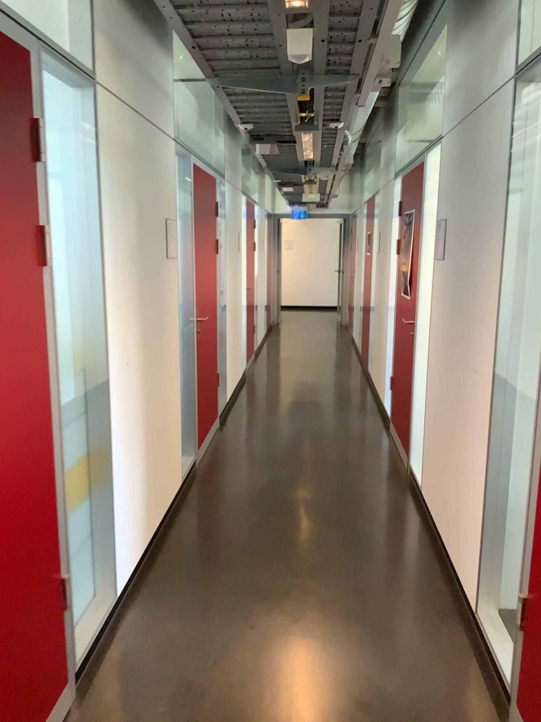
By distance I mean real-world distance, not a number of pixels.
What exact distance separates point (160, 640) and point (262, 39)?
238 cm

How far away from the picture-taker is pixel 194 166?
396 centimetres

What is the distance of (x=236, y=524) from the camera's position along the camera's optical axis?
3402 mm

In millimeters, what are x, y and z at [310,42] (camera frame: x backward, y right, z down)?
(-2318, 156, -1194)

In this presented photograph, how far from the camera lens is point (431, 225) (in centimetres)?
323

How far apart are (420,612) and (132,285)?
192 cm

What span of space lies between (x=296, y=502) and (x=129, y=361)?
4.95 feet

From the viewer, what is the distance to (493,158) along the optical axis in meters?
2.26

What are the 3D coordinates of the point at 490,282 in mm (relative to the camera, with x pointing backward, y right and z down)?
(-2303, 844, -271)

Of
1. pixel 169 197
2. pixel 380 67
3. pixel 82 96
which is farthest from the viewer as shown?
pixel 169 197

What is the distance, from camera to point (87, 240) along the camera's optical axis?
2.18 m

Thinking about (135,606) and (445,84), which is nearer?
(135,606)

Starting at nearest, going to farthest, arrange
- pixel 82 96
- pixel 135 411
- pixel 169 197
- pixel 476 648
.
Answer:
pixel 82 96 → pixel 476 648 → pixel 135 411 → pixel 169 197

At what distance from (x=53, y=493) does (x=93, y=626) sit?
0.84m

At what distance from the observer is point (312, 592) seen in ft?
8.99

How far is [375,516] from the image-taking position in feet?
11.5

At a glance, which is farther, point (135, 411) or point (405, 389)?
point (405, 389)

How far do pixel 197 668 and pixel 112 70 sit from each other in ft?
7.69

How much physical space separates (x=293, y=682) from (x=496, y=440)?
1174 millimetres

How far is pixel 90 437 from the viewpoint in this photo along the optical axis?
237 cm

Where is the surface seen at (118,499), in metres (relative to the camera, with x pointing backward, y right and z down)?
(-2.66, -0.67, 0.64)

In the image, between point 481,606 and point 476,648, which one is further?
point 481,606

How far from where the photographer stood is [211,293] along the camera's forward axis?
4406mm
